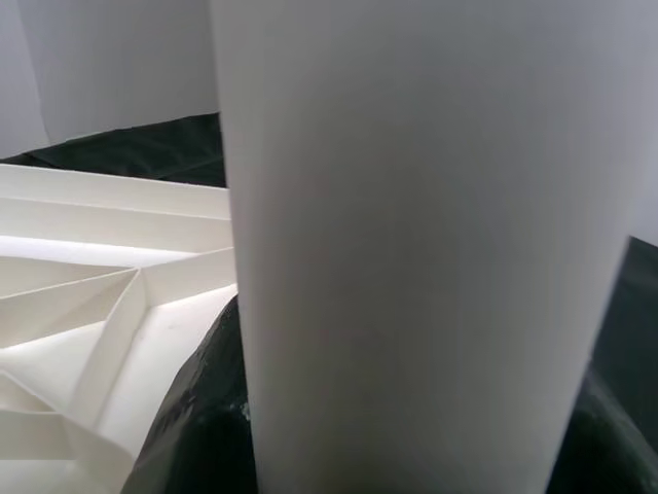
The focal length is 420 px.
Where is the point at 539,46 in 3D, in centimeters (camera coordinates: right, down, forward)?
(2.1, -2.0, 4.2)

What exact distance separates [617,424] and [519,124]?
0.152ft

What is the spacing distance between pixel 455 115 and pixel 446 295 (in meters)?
0.021

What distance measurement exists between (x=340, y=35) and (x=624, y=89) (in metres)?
0.031

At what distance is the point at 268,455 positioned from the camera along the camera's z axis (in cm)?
6.1

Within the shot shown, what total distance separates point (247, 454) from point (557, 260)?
1.98 inches

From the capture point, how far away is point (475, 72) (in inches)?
1.67

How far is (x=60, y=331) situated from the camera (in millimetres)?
217

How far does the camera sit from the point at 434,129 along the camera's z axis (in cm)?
4.4

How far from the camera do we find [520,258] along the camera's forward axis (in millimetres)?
50

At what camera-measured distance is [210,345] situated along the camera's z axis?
67 mm

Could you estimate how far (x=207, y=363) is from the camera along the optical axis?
6.3 centimetres

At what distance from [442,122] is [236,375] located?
0.045 meters

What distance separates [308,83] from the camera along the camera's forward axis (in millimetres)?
46

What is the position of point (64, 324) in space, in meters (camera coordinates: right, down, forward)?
(-0.140, 0.043, 0.218)

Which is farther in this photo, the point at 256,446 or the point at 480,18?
the point at 256,446

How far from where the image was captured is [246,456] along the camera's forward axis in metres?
0.060

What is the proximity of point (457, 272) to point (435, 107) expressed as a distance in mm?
19

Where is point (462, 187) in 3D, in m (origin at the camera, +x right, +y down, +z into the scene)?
(0.015, -0.006, 0.046)
